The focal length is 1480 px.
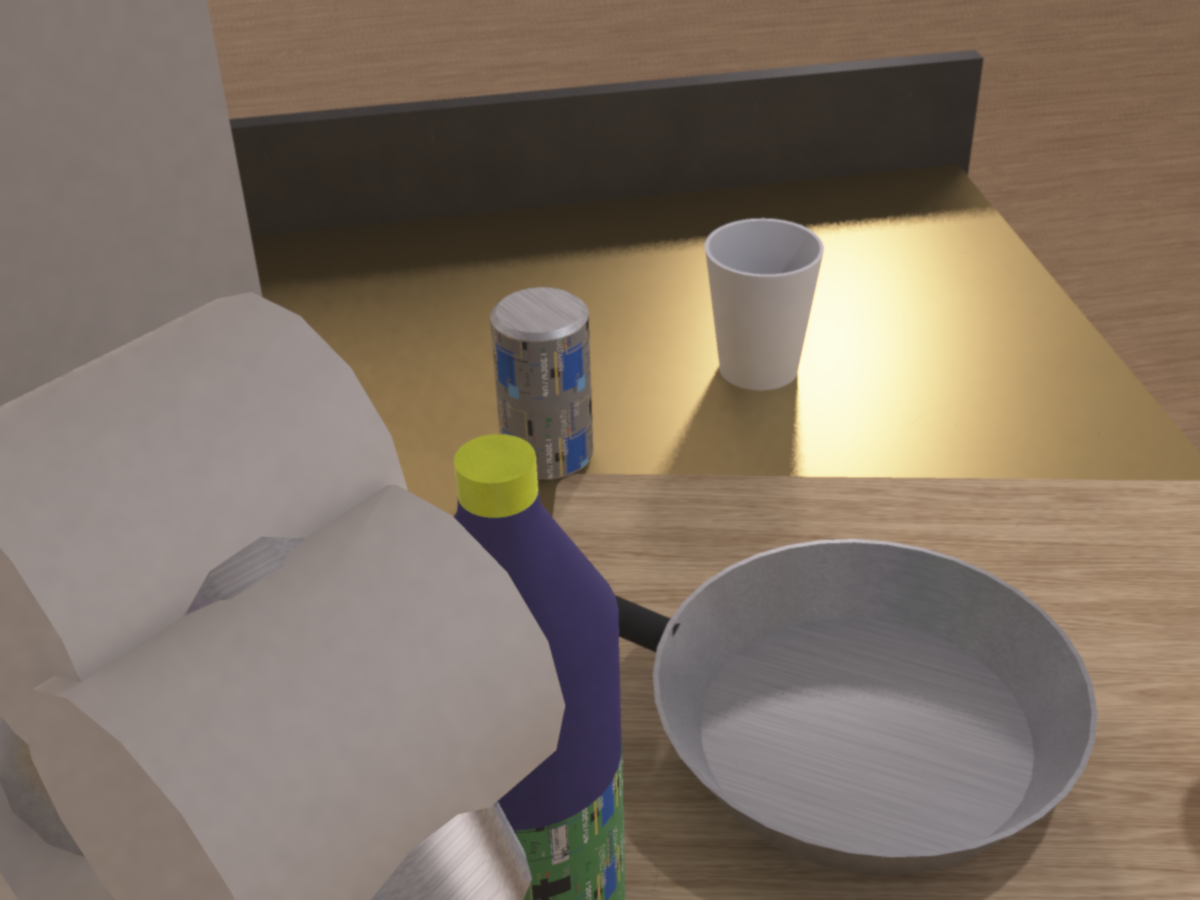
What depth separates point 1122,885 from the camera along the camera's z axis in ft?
2.48

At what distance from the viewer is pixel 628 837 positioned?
79.0cm

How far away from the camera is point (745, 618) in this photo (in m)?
0.90

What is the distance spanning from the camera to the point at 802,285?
3.499ft

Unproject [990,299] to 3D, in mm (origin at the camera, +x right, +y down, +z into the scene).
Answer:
(322, -124, 1222)

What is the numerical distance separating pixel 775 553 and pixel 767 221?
319 millimetres

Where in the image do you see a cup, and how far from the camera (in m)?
(761, 303), 1.068 m

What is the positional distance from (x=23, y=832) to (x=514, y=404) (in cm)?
50.3

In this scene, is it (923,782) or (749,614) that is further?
(749,614)

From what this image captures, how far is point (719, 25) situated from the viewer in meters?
4.02

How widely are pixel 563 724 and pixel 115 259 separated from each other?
25.0 cm

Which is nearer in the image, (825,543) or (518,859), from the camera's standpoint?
(518,859)

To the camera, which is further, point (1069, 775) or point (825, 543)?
point (825, 543)

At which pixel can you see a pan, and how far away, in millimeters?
(870, 702), 858 millimeters

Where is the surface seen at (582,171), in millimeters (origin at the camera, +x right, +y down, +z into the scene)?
(-16, -256, 1361)

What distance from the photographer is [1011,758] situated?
0.82 metres

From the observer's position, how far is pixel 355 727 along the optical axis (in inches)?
14.90

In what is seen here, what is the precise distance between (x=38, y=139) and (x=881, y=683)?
0.56 metres

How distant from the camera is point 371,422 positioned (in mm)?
431
